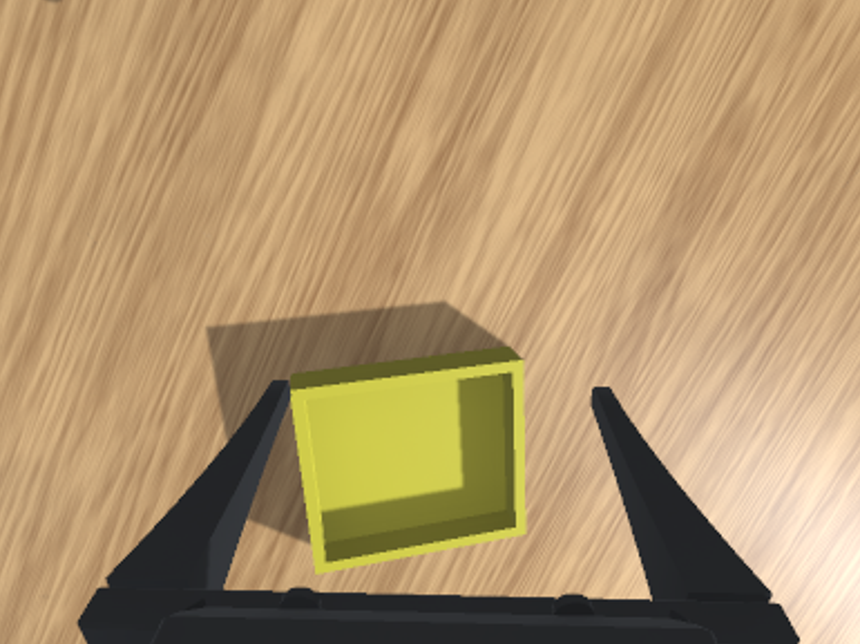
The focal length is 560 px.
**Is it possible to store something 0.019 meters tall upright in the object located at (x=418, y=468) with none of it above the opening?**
No

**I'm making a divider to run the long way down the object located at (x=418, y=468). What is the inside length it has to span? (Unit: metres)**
0.067

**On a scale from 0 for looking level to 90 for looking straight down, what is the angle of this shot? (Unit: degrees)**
70

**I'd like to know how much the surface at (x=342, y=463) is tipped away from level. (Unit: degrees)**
0

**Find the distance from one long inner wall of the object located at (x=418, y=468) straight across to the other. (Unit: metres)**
0.060

